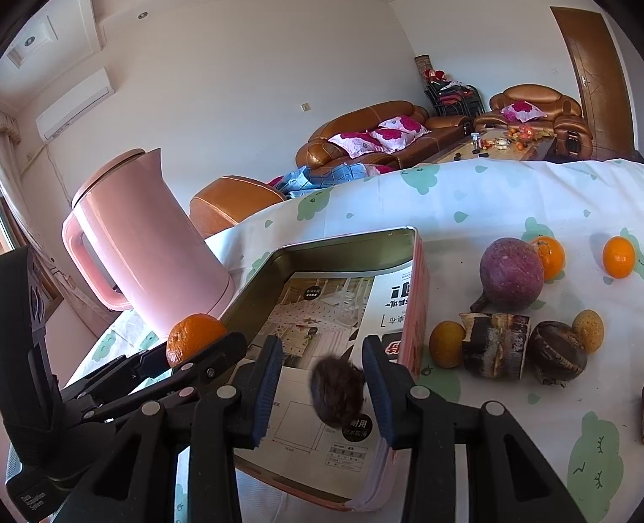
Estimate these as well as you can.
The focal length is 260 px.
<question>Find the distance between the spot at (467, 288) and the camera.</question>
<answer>18.7cm</answer>
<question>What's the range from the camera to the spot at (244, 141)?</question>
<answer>225.2cm</answer>
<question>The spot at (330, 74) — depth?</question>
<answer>252.8cm</answer>
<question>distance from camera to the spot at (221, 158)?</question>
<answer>217.7cm</answer>
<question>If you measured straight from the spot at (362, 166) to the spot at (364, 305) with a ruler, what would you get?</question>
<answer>139.0cm</answer>
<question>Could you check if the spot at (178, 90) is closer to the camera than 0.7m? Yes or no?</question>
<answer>No</answer>
